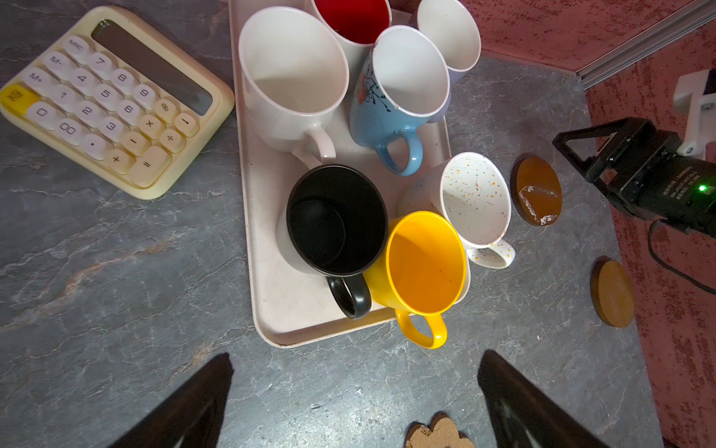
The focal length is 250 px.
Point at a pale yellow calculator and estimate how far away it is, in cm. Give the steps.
Location: (113, 97)
Edge pixels: (71, 158), (164, 37)
Size in the image = √((164 − 71)² + (158 − 37)²) = 153 px
True size ≈ 12.8 cm
Depth = focal length × true size / size in the image = 250 × 12.8 / 153 = 20.9 cm
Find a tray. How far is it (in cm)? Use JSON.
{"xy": [299, 316], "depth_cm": 26.3}
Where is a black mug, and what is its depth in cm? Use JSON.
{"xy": [332, 229], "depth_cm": 28.3}
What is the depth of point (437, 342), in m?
0.22
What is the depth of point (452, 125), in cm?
38.2
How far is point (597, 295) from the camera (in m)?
0.44
